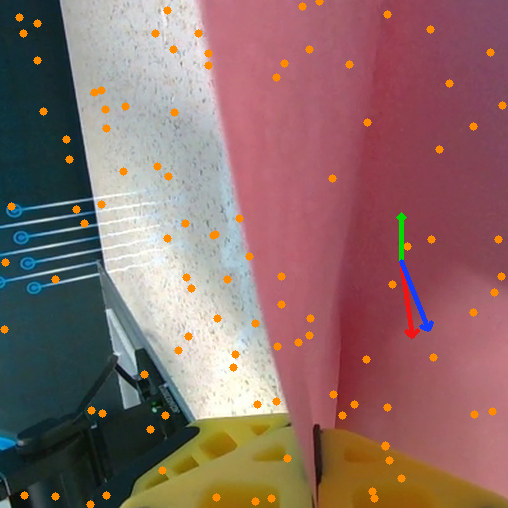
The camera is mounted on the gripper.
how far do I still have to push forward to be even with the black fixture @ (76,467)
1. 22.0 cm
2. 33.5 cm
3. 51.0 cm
1

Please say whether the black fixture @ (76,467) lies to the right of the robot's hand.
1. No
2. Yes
1

